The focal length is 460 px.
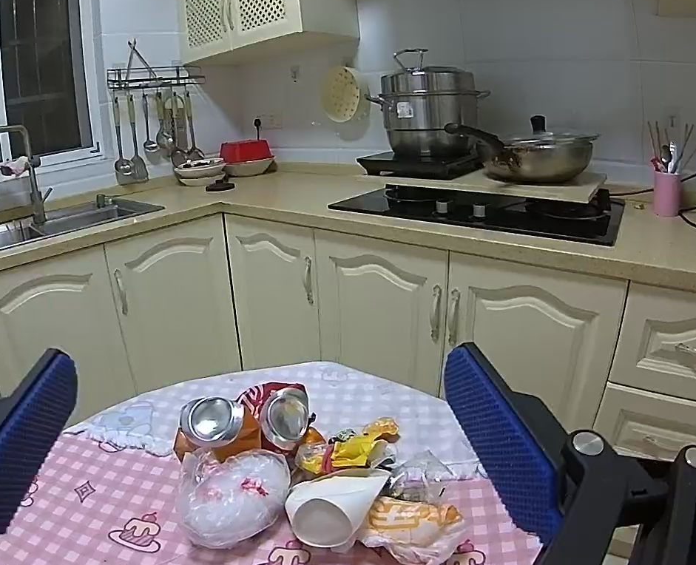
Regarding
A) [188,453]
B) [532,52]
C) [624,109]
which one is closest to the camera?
[188,453]

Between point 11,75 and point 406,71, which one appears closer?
point 406,71

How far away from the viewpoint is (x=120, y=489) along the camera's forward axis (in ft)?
1.349

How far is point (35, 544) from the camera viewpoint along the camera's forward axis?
0.313 metres

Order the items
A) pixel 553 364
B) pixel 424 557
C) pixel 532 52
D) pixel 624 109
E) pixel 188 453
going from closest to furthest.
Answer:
pixel 424 557, pixel 188 453, pixel 553 364, pixel 624 109, pixel 532 52

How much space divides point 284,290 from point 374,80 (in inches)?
33.26

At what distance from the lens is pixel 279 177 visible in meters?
1.874

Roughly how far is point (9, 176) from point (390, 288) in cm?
131.5

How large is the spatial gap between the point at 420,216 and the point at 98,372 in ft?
3.345

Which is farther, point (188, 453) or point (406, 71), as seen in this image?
point (406, 71)

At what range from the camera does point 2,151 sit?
132.1cm

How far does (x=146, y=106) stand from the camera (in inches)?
66.90

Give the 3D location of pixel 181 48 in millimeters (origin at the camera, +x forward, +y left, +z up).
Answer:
(1747, 719, 1043)

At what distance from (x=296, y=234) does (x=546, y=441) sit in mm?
1222

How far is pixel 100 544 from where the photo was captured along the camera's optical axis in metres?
0.337

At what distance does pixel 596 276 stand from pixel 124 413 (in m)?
0.829

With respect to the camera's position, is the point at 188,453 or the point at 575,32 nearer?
the point at 188,453

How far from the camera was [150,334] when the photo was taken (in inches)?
52.48

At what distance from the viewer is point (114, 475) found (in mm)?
431

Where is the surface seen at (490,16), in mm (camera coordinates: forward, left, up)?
(1223, -492, 808)

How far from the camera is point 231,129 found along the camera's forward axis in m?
2.058

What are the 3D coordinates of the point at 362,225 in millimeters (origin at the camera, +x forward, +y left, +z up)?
(1111, -37, 139)

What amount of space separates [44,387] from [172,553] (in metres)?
0.354
